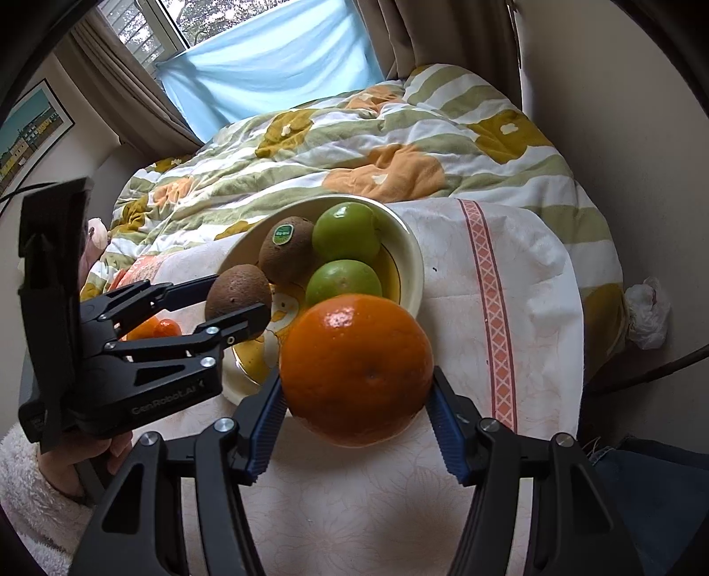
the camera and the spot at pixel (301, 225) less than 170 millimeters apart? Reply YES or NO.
NO
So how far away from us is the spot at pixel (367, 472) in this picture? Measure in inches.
6.1
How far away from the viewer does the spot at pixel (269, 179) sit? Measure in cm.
68.9
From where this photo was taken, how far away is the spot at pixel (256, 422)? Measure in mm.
74
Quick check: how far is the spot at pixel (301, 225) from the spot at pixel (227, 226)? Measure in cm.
57.0
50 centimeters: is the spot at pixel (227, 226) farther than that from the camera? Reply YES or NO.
YES
